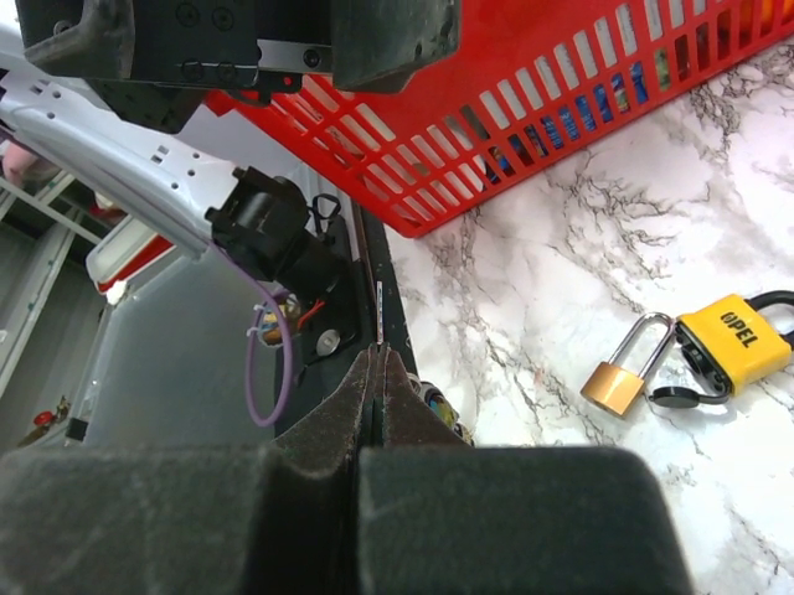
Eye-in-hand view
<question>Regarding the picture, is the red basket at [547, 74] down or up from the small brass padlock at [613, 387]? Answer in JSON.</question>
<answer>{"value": "up"}</answer>
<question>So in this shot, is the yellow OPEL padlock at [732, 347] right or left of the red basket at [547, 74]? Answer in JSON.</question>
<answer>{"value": "right"}</answer>
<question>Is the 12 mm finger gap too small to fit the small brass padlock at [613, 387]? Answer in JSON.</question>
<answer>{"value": true}</answer>
